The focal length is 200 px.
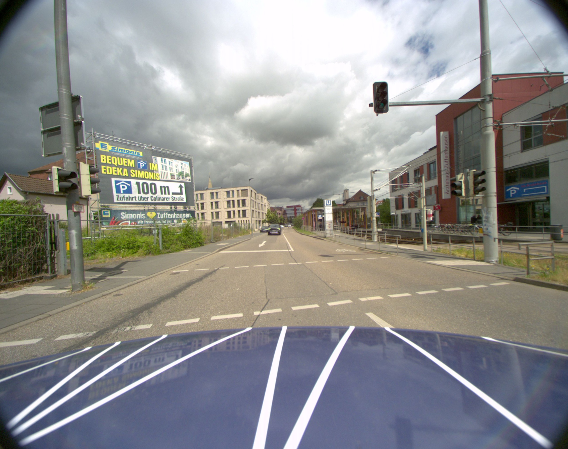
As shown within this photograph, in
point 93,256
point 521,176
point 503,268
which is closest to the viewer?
point 503,268

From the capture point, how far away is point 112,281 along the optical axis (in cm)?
638

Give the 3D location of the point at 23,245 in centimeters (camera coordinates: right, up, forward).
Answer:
(-738, -53, 564)

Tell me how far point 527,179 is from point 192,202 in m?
31.1

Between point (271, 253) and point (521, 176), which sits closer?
point (271, 253)

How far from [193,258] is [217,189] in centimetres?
6126

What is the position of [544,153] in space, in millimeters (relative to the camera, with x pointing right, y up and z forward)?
(22949, 6454, 17636)

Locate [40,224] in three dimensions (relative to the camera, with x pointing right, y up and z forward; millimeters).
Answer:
(-7360, 62, 6007)

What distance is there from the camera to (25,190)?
1709 cm

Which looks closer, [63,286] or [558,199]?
[63,286]

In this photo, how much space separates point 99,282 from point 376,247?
13.9 m

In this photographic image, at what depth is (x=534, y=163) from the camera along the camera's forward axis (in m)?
18.4

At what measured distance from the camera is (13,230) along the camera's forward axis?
5.52 m

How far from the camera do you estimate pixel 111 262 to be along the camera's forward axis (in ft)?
32.0

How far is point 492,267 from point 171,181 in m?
18.7

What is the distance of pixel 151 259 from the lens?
10.4m

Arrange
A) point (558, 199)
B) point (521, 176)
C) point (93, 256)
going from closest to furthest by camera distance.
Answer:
point (93, 256), point (558, 199), point (521, 176)

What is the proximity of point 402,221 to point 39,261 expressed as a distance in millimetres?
46749

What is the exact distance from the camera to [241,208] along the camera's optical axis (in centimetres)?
6541

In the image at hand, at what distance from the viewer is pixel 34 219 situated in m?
5.90

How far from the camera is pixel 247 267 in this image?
320 inches

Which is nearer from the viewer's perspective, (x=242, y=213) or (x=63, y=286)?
(x=63, y=286)

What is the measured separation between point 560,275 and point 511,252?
6.18 metres
